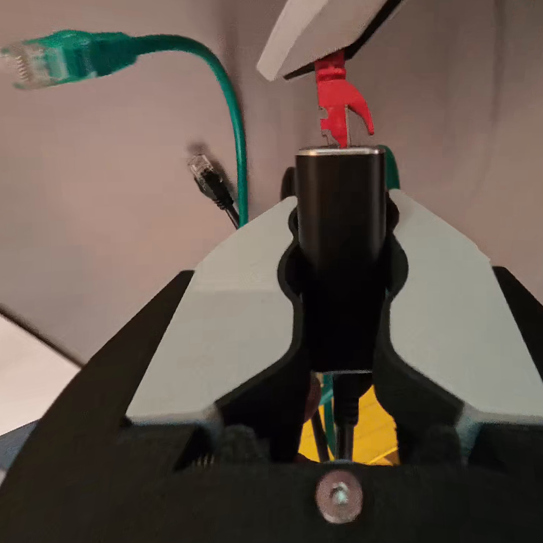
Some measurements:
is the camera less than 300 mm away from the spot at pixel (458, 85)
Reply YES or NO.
YES.
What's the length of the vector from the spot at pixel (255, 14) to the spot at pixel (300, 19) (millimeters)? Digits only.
143
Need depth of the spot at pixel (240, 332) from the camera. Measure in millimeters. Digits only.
80
